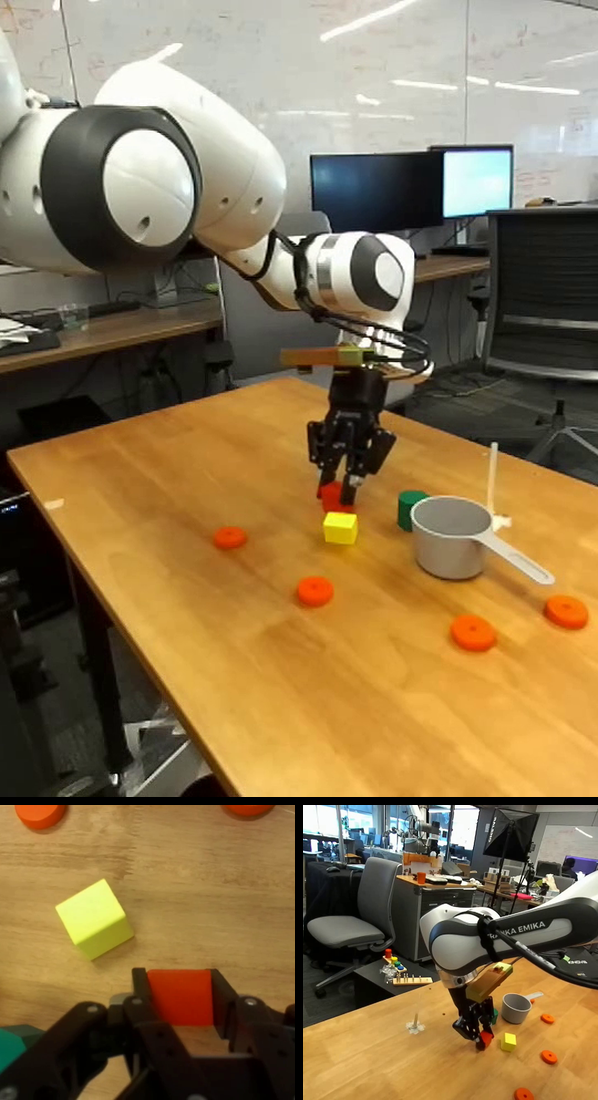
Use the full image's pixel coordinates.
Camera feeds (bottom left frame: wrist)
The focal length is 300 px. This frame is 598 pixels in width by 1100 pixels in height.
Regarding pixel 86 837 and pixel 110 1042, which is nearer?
pixel 110 1042

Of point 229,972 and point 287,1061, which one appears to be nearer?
point 287,1061

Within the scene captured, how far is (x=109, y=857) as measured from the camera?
0.209 meters

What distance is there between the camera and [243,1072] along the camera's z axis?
0.301 ft

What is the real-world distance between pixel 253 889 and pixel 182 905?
45mm

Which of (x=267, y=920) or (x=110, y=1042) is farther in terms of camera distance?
(x=267, y=920)

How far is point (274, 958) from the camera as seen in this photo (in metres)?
0.188

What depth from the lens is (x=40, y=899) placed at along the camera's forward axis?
8.13 inches

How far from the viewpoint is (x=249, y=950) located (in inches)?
7.49

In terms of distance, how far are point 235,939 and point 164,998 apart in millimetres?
66

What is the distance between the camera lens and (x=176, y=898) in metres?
0.200

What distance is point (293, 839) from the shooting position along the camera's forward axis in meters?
0.202

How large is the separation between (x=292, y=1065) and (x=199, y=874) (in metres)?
0.143

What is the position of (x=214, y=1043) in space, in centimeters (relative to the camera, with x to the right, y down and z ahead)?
(3.9, 5.4, 18.1)

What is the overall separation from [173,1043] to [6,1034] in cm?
10.1

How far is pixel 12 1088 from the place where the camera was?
0.078 metres

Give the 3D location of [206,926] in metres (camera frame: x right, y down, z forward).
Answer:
(0.037, -0.016, 0.195)
